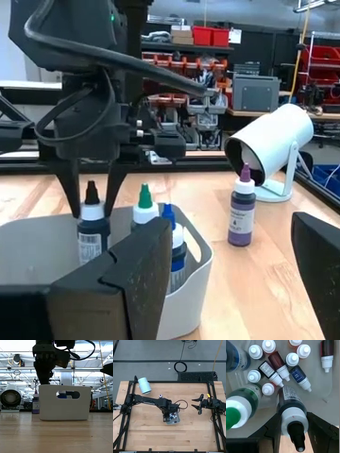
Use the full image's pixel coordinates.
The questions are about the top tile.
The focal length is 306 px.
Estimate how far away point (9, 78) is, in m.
4.11
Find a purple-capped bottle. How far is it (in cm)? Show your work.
Position in the image: (241, 208)
Edge pixels: (239, 246), (246, 162)
Size in pixels = √((246 - 239)² + (246 - 162)²) = 84 px
True size ≈ 12.2 cm
Distance = focal length × true size / size in pixels = 306 × 12.2 / 84 = 44.4 cm
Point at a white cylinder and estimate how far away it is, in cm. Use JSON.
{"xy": [272, 142], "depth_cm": 55.2}
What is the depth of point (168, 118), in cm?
235.5
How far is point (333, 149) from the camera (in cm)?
378.5
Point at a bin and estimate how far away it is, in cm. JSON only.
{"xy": [23, 250], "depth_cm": 32.3}
